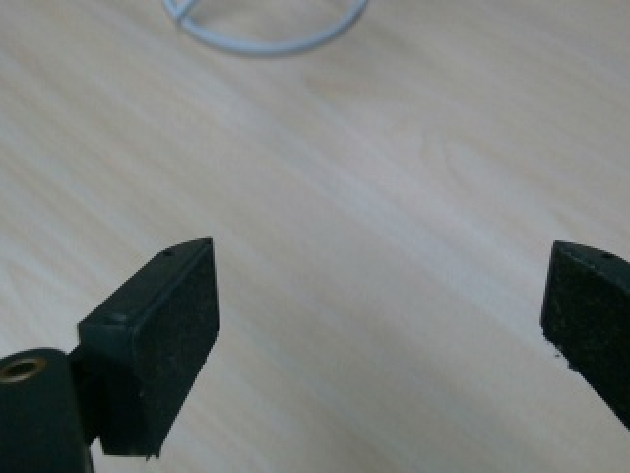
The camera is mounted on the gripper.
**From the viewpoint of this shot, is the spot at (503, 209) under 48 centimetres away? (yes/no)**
Yes

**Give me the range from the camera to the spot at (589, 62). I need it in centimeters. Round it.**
Approximately 25 centimetres

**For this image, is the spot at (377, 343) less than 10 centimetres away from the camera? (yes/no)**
No

